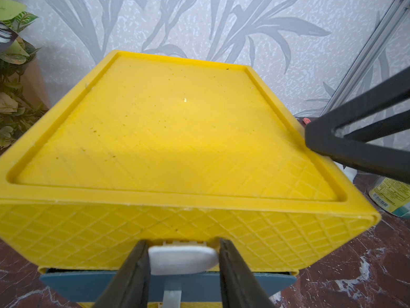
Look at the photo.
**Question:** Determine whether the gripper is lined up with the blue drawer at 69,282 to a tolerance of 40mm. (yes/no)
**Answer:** No

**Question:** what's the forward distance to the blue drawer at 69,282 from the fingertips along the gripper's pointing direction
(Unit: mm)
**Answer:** 7mm

